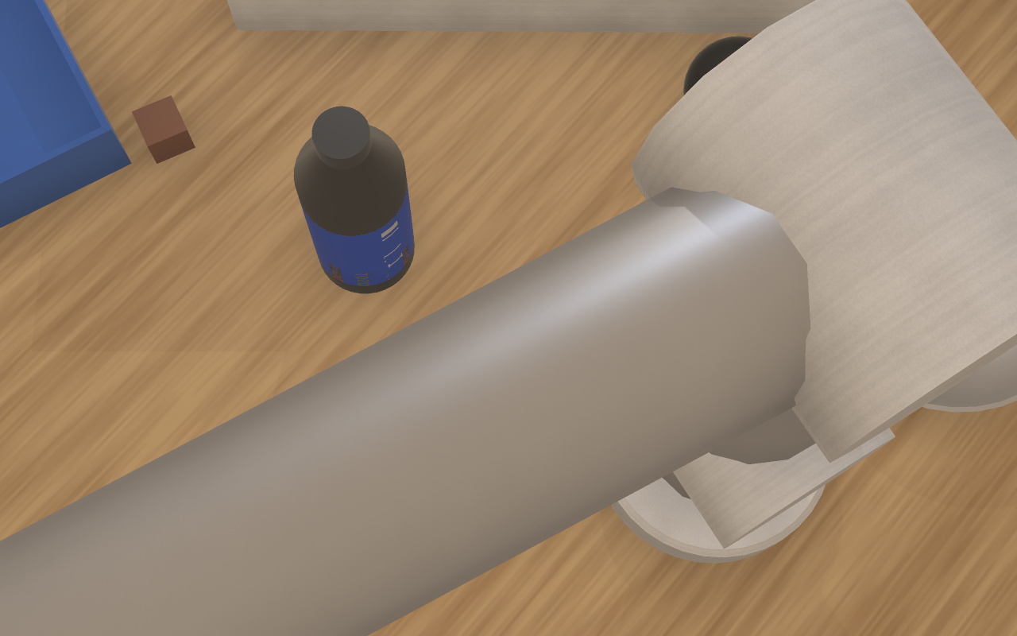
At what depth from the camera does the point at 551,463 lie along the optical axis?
400 millimetres

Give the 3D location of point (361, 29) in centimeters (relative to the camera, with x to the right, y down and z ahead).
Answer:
(-9.9, -19.4, 91.1)

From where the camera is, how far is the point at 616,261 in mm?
410

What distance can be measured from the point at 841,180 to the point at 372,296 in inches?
19.63

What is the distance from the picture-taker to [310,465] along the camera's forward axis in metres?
0.398

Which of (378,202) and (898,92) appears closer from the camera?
(898,92)

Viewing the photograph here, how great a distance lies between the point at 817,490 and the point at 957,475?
10.3 centimetres

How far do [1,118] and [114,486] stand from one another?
0.541m

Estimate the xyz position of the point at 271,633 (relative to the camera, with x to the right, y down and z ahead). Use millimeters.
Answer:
(-70, 93, 400)

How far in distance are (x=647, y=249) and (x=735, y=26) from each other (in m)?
0.543

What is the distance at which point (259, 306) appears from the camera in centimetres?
85.4

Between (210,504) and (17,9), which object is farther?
(17,9)

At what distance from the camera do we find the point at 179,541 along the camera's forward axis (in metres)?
0.396

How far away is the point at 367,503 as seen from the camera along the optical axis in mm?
395

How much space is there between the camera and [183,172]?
880 millimetres

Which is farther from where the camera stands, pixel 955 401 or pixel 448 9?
pixel 448 9

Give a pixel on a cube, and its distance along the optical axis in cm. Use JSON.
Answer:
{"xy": [163, 129], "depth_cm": 85.9}

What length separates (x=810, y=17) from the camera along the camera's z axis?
40.6 cm
